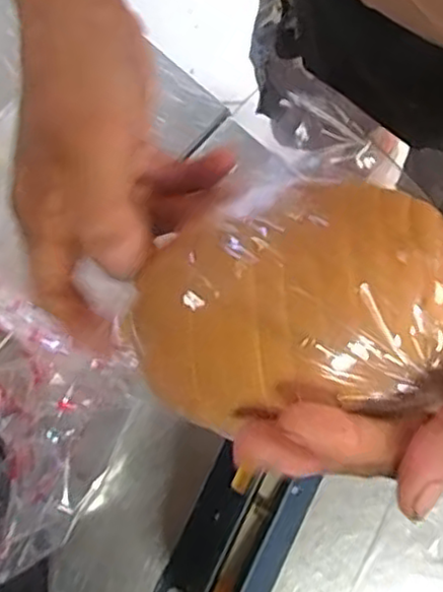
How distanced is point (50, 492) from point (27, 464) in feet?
0.08

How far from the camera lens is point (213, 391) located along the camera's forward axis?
0.836 ft

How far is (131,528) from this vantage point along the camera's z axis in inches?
20.55

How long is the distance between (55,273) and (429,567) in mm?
340

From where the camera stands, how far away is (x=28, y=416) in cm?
46.2

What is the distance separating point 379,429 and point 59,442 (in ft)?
0.89

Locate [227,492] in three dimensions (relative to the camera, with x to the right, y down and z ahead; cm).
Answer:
(0.7, 13.1, 51.0)

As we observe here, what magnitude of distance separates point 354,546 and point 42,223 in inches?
13.23

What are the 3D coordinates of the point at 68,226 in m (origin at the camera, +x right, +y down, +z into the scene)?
(-0.062, -0.029, 0.292)

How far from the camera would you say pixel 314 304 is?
0.24 metres

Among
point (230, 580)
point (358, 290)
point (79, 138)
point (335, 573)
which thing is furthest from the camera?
point (335, 573)

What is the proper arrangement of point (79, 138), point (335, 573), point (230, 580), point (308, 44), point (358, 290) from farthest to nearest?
point (335, 573), point (308, 44), point (230, 580), point (79, 138), point (358, 290)

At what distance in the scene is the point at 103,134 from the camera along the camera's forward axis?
260mm

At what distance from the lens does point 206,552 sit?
20.27 inches

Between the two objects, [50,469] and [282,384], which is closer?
[282,384]

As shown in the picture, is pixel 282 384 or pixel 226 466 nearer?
pixel 282 384

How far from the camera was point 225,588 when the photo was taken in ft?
1.28

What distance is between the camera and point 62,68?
0.863ft

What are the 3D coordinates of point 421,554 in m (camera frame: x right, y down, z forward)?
(0.136, 0.171, 0.493)

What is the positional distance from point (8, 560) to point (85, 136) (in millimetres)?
293

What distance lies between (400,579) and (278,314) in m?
0.33

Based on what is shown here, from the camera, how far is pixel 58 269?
301mm

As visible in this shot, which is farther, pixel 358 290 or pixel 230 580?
pixel 230 580
